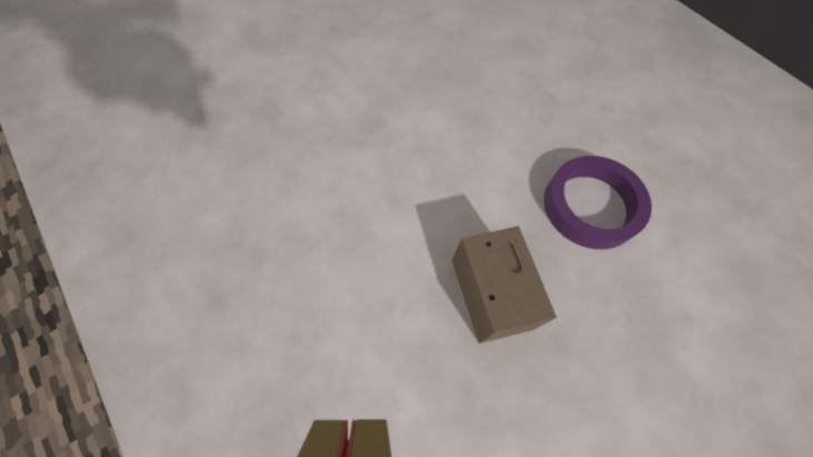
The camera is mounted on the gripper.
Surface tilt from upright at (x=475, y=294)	1°
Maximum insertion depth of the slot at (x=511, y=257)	4 mm
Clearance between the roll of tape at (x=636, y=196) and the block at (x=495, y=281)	64 mm
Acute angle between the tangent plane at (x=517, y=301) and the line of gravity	90°
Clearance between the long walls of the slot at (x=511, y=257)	11 mm
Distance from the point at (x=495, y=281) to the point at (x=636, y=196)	202 mm
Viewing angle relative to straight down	24°
